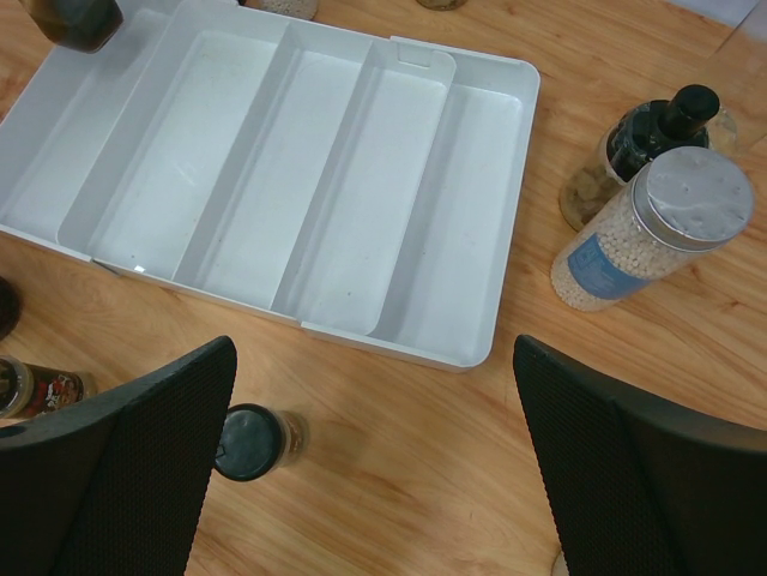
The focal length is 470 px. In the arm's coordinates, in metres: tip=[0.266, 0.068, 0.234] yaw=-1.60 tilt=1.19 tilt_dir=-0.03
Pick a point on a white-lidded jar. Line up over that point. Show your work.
White-lidded jar: at (688, 203)
Going straight down, the gripper lands at: (376, 403)
Offset right in the image ≈ 0.163 m
Offset up in the image ≈ 0.090 m
Image right, in the arm's axes = (cos(yaw), sin(yaw)) = (cos(-1.60), sin(-1.60)) = (-0.029, -1.000)
Image up, in the arm's axes = (-sin(yaw), cos(yaw)) = (1.000, -0.029)
Move = offset right × image right + offset up × image up = 0.163 × (-0.029, -1.000) + 0.090 × (1.000, -0.029) = (0.085, -0.166) m
Goal = tip + move = (0.266, 0.068) + (0.085, -0.166) = (0.351, -0.098) m
Distance to move = √(0.085² + (-0.166)²) = 0.186 m
Lined up before the move (within 0.02 m)? 0.186 ≥ 0.02, so no
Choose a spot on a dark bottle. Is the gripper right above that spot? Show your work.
Dark bottle: at (80, 24)
Going straight down, the gripper lands at: (376, 403)
Offset right in the image ≈ -0.241 m
Offset up in the image ≈ 0.290 m
Image right, in the arm's axes = (cos(yaw), sin(yaw)) = (cos(-1.60), sin(-1.60)) = (-0.029, -1.000)
Image up, in the arm's axes = (-sin(yaw), cos(yaw)) = (1.000, -0.029)
Move = offset right × image right + offset up × image up = -0.241 × (-0.029, -1.000) + 0.290 × (1.000, -0.029) = (0.297, 0.233) m
Goal = tip + move = (0.266, 0.068) + (0.297, 0.233) = (0.563, 0.301) m
Distance to move = √(0.297² + 0.233²) = 0.377 m
Lined up (within 0.02 m)? 0.377 ≥ 0.02, so no
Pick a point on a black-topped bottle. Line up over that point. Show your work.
Black-topped bottle: at (659, 126)
Going straight down, the gripper lands at: (376, 403)
Offset right in the image ≈ 0.176 m
Offset up in the image ≈ 0.158 m
Image right, in the arm's axes = (cos(yaw), sin(yaw)) = (cos(-1.60), sin(-1.60)) = (-0.029, -1.000)
Image up, in the arm's axes = (-sin(yaw), cos(yaw)) = (1.000, -0.029)
Move = offset right × image right + offset up × image up = 0.176 × (-0.029, -1.000) + 0.158 × (1.000, -0.029) = (0.153, -0.181) m
Goal = tip + move = (0.266, 0.068) + (0.153, -0.181) = (0.419, -0.113) m
Distance to move = √(0.153² + (-0.181)²) = 0.237 m
Lined up before the move (within 0.02 m)? 0.237 ≥ 0.02, so no
